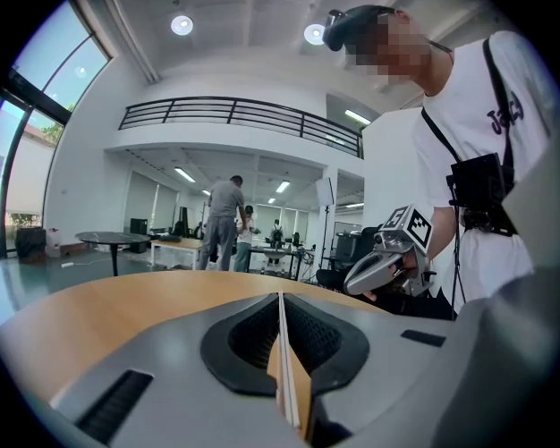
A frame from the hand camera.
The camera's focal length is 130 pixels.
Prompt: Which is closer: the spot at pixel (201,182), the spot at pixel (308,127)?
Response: spot at pixel (308,127)

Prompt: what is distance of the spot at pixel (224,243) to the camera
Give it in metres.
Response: 1.81

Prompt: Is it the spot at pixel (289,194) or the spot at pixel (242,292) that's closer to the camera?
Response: spot at pixel (242,292)

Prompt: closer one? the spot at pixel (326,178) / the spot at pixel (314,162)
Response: spot at pixel (326,178)

